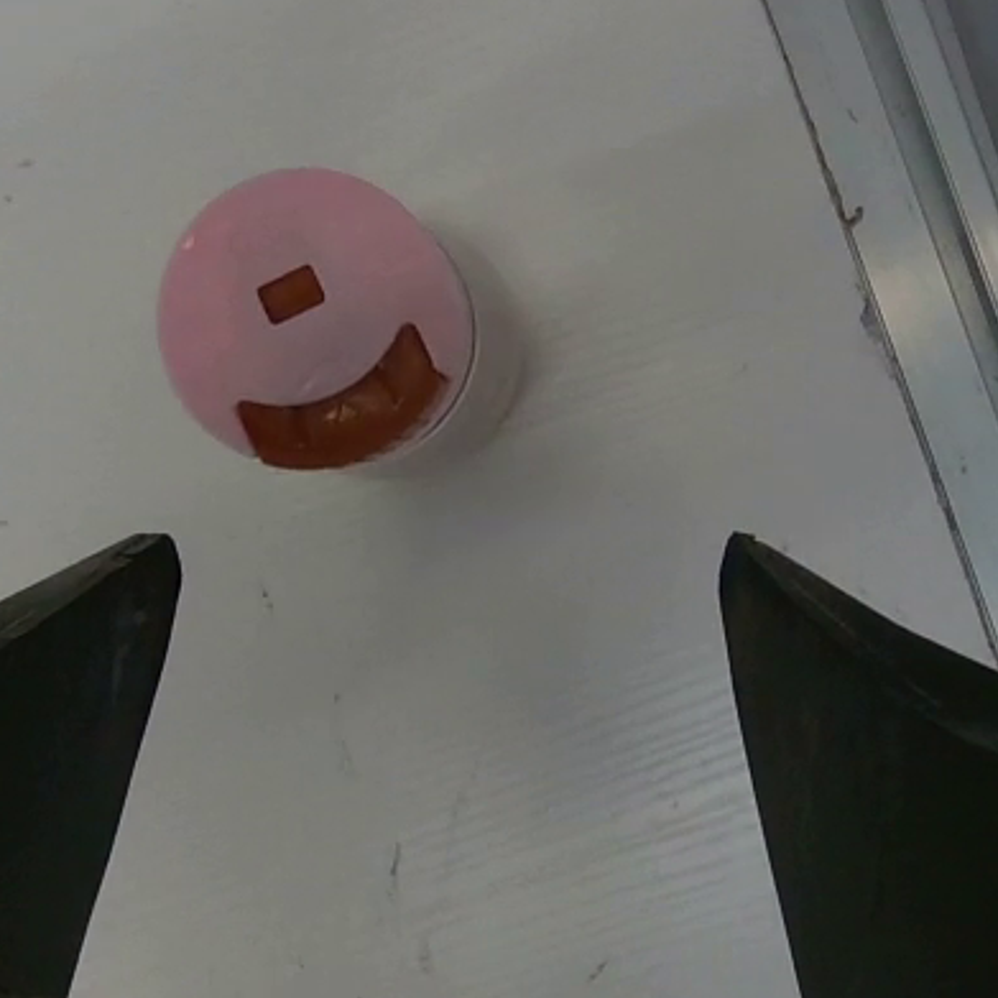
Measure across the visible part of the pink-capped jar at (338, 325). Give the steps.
Physical size: about 4.5 cm
Edges: (338, 172), (338, 468)
Size in pixels = 468 - 172 = 296 px
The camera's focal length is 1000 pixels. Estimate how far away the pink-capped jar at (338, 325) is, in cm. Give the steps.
Distance from the camera = focal length * physical size / size in pixels = 1000 * 4.5 / 296 = 15.2 cm
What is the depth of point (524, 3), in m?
0.25
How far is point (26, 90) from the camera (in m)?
0.26
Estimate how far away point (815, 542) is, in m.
0.26
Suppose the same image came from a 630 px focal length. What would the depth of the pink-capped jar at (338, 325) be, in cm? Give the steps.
Distance from the camera = focal length * physical size / size in pixels = 630 * 4.5 / 296 = 9.6 cm
